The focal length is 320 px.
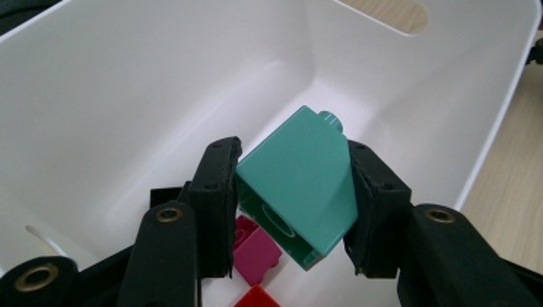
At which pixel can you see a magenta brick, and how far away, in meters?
(257, 246), 0.209 meters

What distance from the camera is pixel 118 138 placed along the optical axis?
8.54 inches

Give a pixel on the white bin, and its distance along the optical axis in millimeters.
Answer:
(132, 84), 201 millimeters

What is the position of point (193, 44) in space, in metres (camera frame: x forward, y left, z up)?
(0.231, 0.058, 0.081)

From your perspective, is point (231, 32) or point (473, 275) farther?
point (231, 32)

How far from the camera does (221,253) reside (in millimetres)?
78

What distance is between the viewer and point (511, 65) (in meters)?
0.15

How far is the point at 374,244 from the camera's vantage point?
0.258ft

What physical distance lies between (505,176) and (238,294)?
0.835 feet

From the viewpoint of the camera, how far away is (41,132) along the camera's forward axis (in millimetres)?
162

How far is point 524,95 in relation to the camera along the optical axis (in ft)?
1.11

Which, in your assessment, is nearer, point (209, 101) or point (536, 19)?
point (536, 19)

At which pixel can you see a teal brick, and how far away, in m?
[298, 183], 0.089 m

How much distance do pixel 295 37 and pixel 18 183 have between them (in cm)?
24.0

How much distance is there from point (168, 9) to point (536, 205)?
331mm

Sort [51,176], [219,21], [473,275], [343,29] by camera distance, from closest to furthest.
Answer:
[473,275]
[51,176]
[219,21]
[343,29]

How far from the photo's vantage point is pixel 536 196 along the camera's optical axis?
282mm

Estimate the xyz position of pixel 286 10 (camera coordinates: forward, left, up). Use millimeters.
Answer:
(274, -13, 124)

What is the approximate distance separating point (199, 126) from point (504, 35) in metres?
0.22

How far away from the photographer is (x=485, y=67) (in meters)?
0.19
